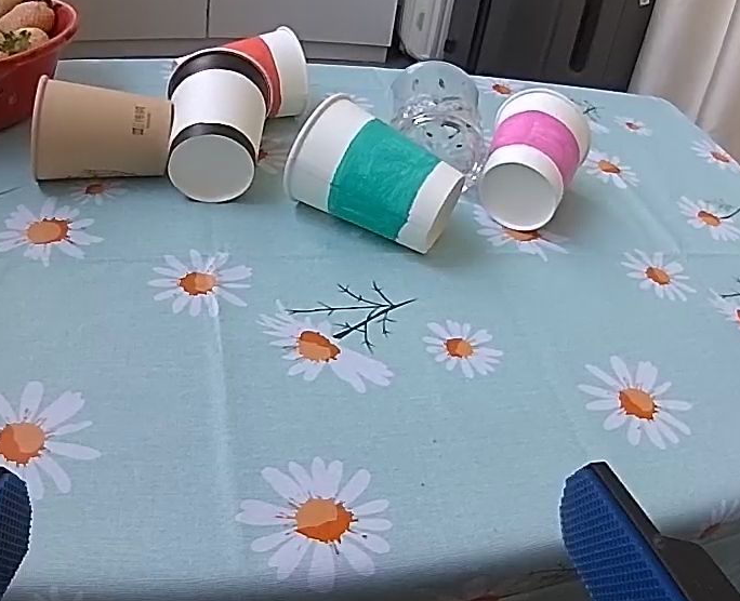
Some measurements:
**Question:** Pixel 98,403 — depth?
**Answer:** approx. 284 millimetres

**Question:** Along the viewing direction, how far away is pixel 726,551?
**Answer:** approx. 329 millimetres

**Question:** Checking: how far is pixel 396,549 from my camera right now?
**Answer:** approx. 256 millimetres

**Question:** camera to pixel 101,401 distance pls
**Answer:** approx. 285 millimetres

**Question:** Distance of pixel 246,212 from camera < 300 millimetres? (Y/N)
**Answer:** N

**Question:** Tell me how far into the scene pixel 196,0 sits, measured from the camera.
**Answer:** approx. 1567 millimetres

